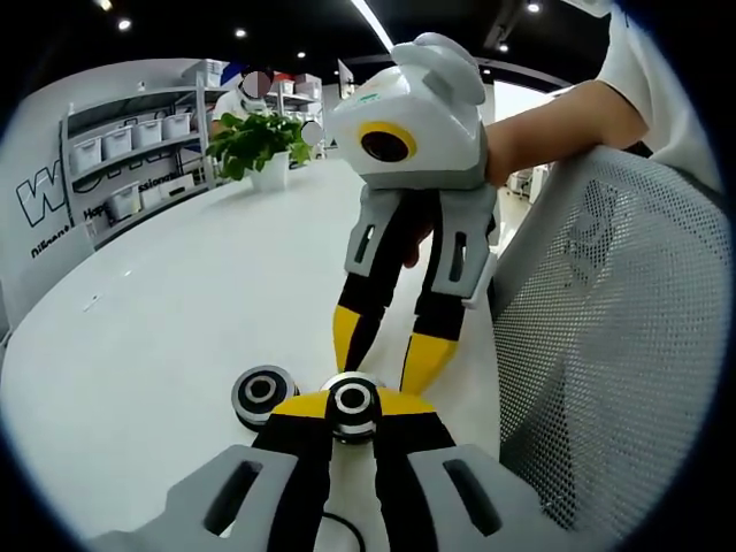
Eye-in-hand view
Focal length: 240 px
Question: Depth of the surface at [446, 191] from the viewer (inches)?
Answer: In camera coordinates, the surface at [446, 191] has a depth of 5.0 in.

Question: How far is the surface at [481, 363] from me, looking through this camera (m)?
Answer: From the lens, the surface at [481, 363] is about 0.157 m away.

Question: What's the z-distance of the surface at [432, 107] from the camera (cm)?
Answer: The surface at [432, 107] has a depth from the camera of 7.8 cm.

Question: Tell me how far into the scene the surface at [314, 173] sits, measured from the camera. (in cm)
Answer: Relative to the camera, the surface at [314, 173] sits at a depth of 104.8 cm.

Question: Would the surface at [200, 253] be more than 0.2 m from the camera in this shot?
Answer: yes

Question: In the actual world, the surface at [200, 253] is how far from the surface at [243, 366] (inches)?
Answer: The surface at [200, 253] and the surface at [243, 366] sit about 11.1 in from each other.

